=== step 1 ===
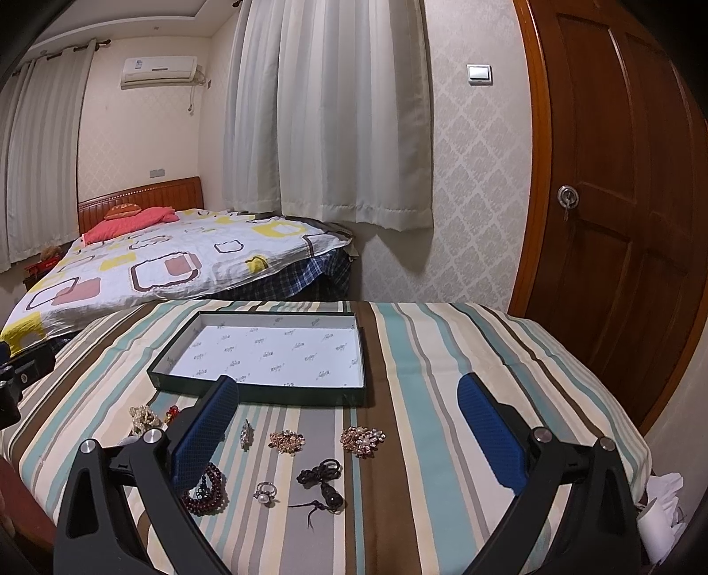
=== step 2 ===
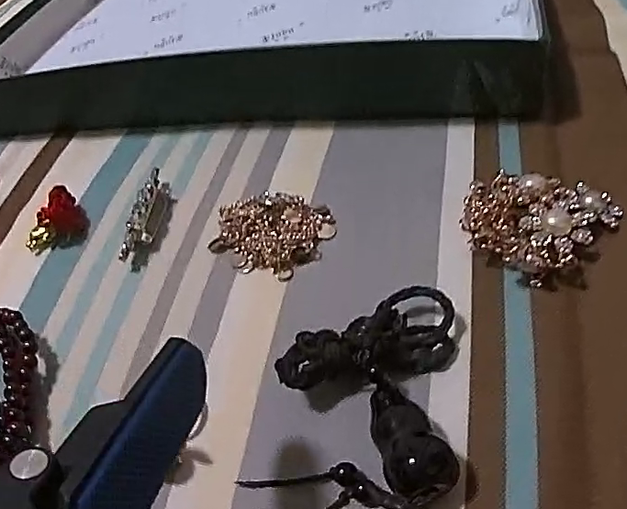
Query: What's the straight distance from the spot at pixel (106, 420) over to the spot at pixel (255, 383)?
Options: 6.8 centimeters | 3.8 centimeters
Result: 6.8 centimeters
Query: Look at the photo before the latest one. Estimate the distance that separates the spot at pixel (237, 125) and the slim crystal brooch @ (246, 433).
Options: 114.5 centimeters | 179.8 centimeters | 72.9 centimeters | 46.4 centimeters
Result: 179.8 centimeters
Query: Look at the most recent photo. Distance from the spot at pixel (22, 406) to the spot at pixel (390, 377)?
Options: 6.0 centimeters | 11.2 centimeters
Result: 11.2 centimeters
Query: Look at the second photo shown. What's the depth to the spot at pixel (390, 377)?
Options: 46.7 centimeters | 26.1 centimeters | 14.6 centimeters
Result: 14.6 centimeters
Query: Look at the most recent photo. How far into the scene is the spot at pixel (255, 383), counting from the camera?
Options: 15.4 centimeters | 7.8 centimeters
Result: 15.4 centimeters
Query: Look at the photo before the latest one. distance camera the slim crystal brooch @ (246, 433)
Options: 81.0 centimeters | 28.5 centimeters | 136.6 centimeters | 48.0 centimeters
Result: 28.5 centimeters
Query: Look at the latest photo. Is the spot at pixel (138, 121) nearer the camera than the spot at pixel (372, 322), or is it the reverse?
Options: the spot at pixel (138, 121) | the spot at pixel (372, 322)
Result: the spot at pixel (372, 322)
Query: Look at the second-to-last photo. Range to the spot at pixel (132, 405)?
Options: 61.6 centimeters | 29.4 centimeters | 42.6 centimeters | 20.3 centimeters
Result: 29.4 centimeters
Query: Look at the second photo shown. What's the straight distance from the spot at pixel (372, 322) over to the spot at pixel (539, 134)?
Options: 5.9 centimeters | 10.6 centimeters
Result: 10.6 centimeters
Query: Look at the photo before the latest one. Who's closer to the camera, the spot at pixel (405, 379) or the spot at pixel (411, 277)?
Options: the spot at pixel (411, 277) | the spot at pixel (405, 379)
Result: the spot at pixel (405, 379)
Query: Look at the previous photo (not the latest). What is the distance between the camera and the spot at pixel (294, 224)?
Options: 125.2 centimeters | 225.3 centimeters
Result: 125.2 centimeters
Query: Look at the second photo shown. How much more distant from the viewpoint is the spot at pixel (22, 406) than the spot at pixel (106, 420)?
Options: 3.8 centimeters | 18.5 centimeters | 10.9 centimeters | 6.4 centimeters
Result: 6.4 centimeters
